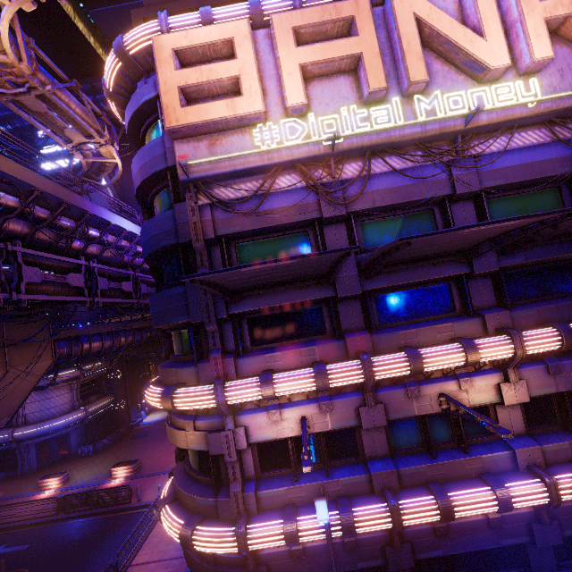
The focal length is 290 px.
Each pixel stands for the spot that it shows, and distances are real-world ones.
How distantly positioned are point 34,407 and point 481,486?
3736 centimetres

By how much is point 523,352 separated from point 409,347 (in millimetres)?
3491

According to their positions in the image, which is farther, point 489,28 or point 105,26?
point 105,26

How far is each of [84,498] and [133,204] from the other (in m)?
41.6

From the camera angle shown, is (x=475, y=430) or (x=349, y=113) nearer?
(x=349, y=113)

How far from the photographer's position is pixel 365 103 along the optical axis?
984 centimetres

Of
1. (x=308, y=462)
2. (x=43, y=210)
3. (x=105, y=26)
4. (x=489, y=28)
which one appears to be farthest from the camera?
(x=105, y=26)

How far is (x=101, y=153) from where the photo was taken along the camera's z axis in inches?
774

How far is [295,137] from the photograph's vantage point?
9.88 m

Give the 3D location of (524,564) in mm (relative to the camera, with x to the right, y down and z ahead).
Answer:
(8478, 9909, 10180)

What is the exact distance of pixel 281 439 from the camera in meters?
10.8

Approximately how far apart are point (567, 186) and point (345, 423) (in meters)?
12.5

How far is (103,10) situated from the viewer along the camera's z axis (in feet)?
244

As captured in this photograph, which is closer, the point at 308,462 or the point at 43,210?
the point at 308,462

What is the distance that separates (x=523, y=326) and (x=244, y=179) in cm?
1144

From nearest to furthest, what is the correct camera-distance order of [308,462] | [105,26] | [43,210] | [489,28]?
[308,462] < [489,28] < [43,210] < [105,26]

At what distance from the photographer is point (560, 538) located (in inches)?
378

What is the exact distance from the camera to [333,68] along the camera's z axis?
32.0 feet

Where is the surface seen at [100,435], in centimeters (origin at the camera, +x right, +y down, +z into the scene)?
(-2203, 1778, 3397)

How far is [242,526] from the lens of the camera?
9.26 m

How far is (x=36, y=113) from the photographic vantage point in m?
15.3

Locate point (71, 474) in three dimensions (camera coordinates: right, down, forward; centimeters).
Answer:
(-1966, 1728, 2627)

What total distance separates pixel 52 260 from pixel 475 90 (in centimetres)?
2044
